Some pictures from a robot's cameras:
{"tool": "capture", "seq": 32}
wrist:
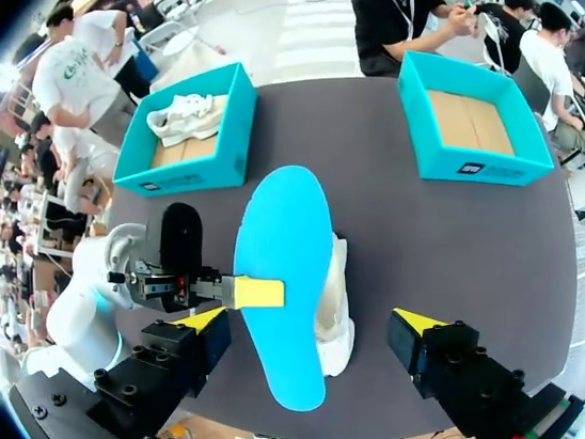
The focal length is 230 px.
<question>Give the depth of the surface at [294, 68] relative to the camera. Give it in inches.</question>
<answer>about 63.6 inches</answer>
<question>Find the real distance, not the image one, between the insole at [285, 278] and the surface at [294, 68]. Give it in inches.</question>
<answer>about 77.2 inches</answer>
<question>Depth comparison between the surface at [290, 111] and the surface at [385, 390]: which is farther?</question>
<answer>the surface at [290, 111]</answer>
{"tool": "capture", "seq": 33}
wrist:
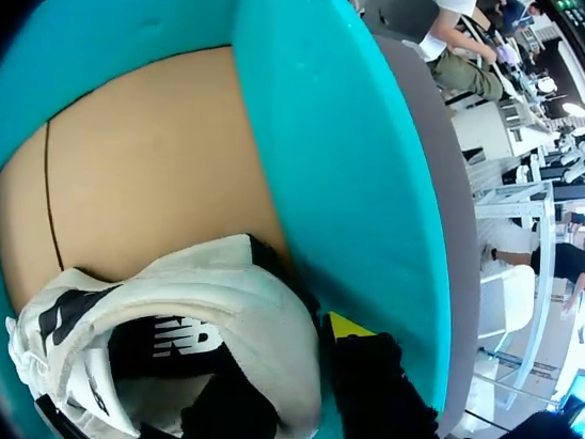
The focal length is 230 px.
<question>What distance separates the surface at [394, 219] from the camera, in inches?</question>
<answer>about 2.5 inches</answer>
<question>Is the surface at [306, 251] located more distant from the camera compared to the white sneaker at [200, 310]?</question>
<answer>yes</answer>
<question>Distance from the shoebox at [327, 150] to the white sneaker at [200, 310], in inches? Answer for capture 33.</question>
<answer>about 3.0 inches</answer>
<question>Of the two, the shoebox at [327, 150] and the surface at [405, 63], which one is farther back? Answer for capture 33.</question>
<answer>the surface at [405, 63]</answer>
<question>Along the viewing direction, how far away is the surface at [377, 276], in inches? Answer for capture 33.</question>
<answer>about 3.1 inches</answer>
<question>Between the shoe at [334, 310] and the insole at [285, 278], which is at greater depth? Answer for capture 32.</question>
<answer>the shoe</answer>
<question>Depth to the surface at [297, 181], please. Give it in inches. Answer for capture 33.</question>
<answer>about 4.8 inches</answer>
